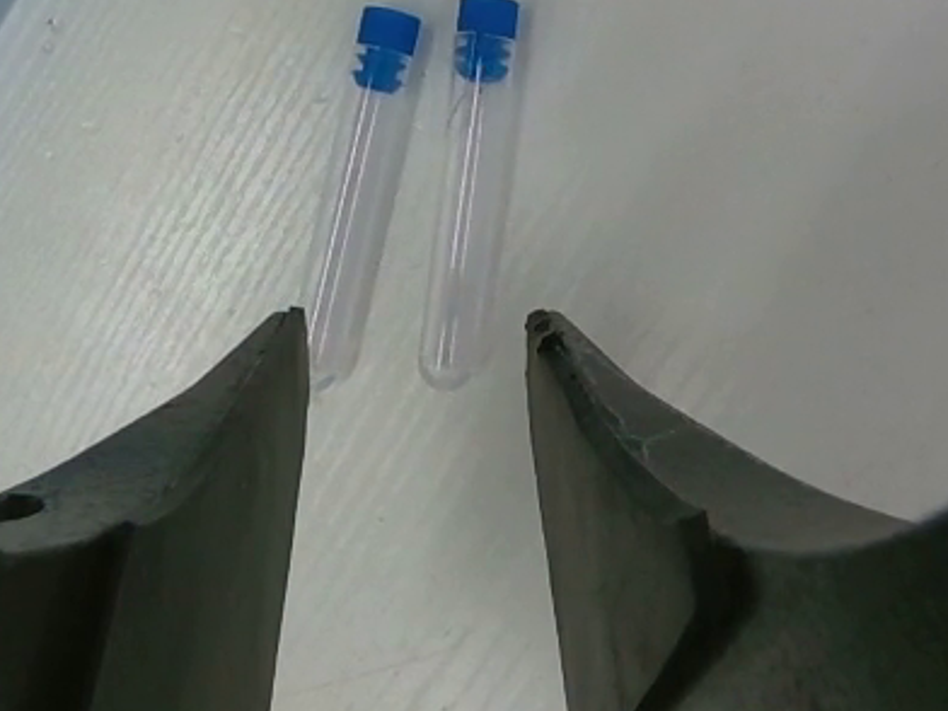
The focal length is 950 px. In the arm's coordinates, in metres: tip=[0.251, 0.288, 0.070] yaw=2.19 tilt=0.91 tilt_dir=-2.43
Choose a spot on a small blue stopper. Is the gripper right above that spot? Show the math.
Small blue stopper: at (388, 32)
Where the gripper would land: (448, 303)
Gap right in the image: about -0.012 m
Gap up in the image: about 0.058 m
Image right, in the arm's axes = (cos(yaw), sin(yaw)) = (cos(2.19), sin(2.19)) = (-0.580, 0.814)
Image up, in the arm's axes = (-sin(yaw), cos(yaw)) = (-0.814, -0.580)
Move = gap right * image right + gap up * image up = -0.012 * (-0.580, 0.814) + 0.058 * (-0.814, -0.580) = (-0.040, -0.043) m
New position = tip + move = (0.251, 0.288) + (-0.040, -0.043) = (0.211, 0.245) m
Length of the move = sqrt((-0.040)^2 + (-0.043)^2) = 0.059 m
Lined up (within 0.02 m)? 0.059 >= 0.02, so no
